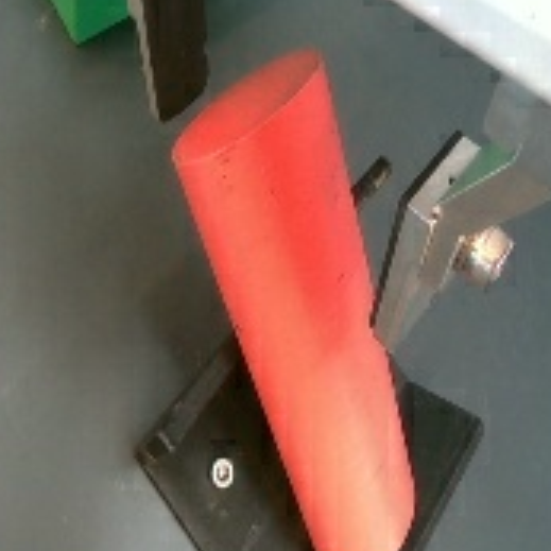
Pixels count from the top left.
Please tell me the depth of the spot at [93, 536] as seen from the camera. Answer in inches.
approximately 7.8 in
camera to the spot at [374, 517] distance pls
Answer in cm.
approximately 19.2 cm
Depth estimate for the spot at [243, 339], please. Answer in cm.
approximately 15.6 cm
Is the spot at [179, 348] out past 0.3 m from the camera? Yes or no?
no
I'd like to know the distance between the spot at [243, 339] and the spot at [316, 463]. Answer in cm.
approximately 4.6 cm
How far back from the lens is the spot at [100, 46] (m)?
approximately 0.249 m
